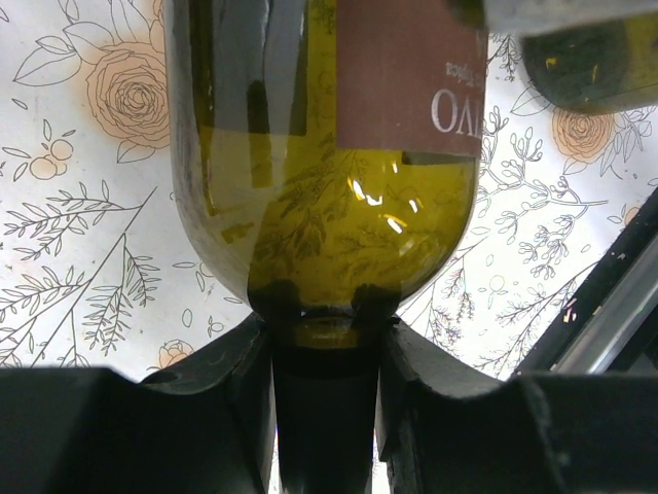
Seen from the camera, the surface at (184, 365) lies at a depth of eight centimetres.
From the surface at (92, 232) to the surface at (481, 115) it is sixteen centimetres.
The distance between the camera and the surface at (597, 180) comes out to twenty-two centimetres.
Of the pair the surface at (92, 232) and the surface at (414, 150), the one farther out is the surface at (92, 232).
From the lens, the surface at (49, 207) is about sixteen centimetres away.
distance from the surface at (49, 207) to the surface at (597, 180) is roughly twenty-seven centimetres
The depth of the surface at (481, 115) is ten centimetres.
